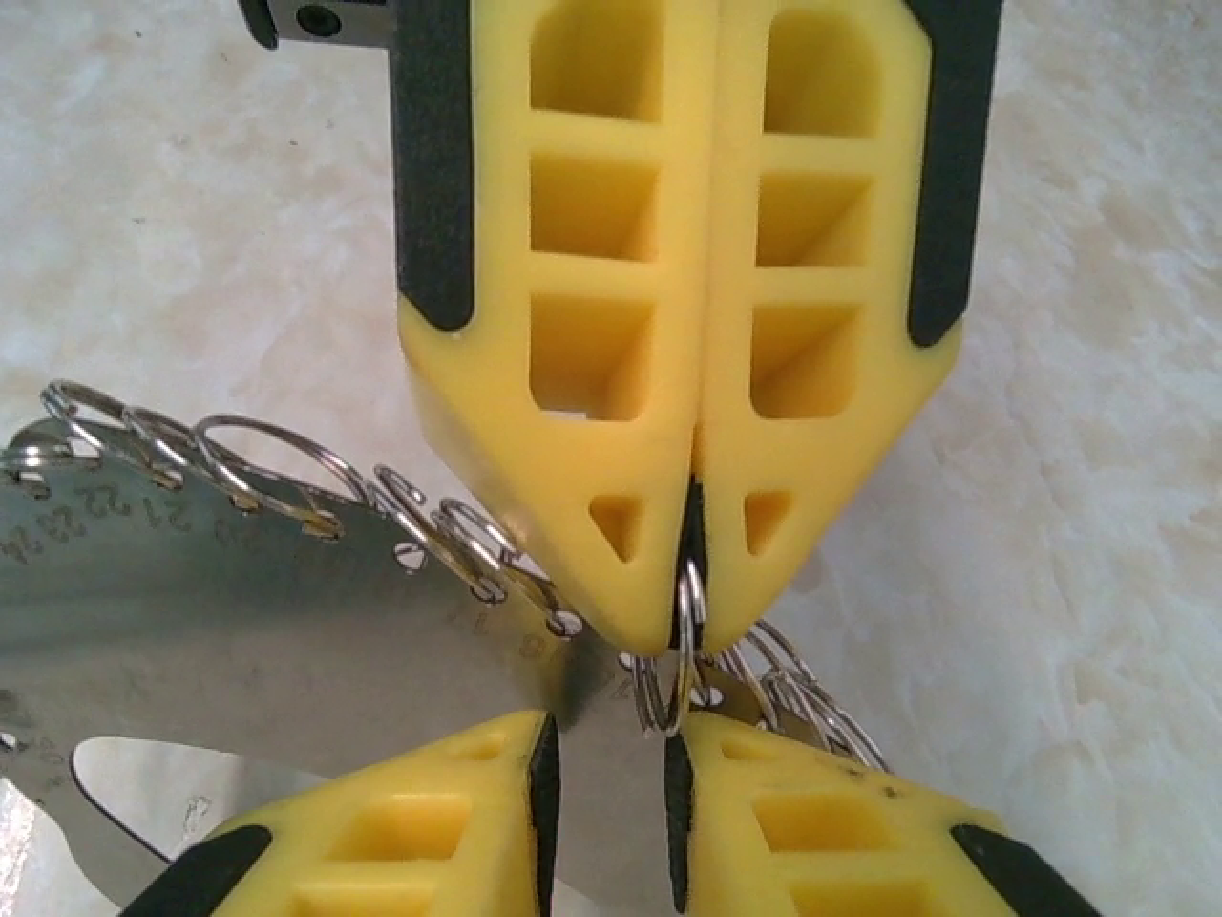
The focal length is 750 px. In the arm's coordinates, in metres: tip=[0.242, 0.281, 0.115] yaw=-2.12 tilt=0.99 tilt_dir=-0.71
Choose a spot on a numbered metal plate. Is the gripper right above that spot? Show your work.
Numbered metal plate: at (251, 612)
Going straight down, the gripper lands at: (604, 758)
Offset right in the picture ~ -0.046 m
Offset up in the picture ~ 0.016 m
Picture right, in the arm's axes = (cos(yaw), sin(yaw)) = (cos(-2.12), sin(-2.12)) = (-0.522, -0.853)
Picture up, in the arm's axes = (-sin(yaw), cos(yaw)) = (0.853, -0.522)
Move = offset right * picture right + offset up * picture up = -0.046 * (-0.522, -0.853) + 0.016 * (0.853, -0.522) = (0.038, 0.031) m
Target = tip + move = (0.242, 0.281) + (0.038, 0.031) = (0.280, 0.312) m
Distance to move = sqrt(0.038**2 + 0.031**2) = 0.049 m
Lined up (within 0.02 m)? 0.049 >= 0.02, so no
